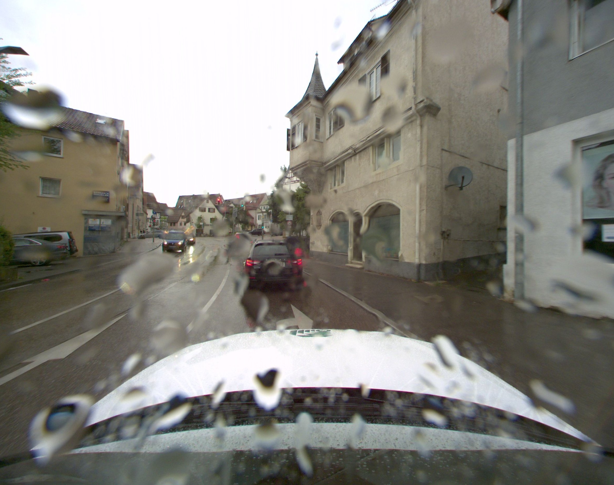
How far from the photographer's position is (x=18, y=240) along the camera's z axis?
8.49m

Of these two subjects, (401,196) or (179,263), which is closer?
(401,196)

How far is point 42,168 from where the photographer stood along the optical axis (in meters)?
17.0

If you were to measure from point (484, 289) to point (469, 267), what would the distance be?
2705mm

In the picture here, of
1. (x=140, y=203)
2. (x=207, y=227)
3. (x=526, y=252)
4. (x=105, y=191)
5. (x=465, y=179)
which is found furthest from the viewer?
(x=207, y=227)

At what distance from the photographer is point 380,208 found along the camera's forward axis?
10347mm

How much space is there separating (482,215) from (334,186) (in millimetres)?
7201

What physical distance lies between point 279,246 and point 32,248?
13.6 metres

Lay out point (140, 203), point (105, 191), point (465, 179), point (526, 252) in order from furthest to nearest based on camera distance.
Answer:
point (140, 203)
point (105, 191)
point (465, 179)
point (526, 252)

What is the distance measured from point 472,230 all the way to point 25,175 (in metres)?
26.1

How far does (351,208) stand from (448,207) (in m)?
4.42

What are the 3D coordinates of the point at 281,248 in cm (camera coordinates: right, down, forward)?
(-69, 16, 686)

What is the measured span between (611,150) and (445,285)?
172 inches

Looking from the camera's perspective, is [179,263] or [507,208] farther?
[179,263]

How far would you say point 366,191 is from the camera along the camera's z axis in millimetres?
10880

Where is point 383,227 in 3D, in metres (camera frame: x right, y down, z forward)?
(3.24, -0.63, 10.69)

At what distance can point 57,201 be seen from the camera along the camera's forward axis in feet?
57.2

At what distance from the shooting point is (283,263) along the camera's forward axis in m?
6.80

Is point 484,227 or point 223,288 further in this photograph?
point 484,227

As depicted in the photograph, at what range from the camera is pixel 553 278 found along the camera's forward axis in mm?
4999

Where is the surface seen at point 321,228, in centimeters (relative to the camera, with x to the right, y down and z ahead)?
(88, -84, 1542)

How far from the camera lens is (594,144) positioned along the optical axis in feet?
15.3

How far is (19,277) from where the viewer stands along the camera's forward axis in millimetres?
8848
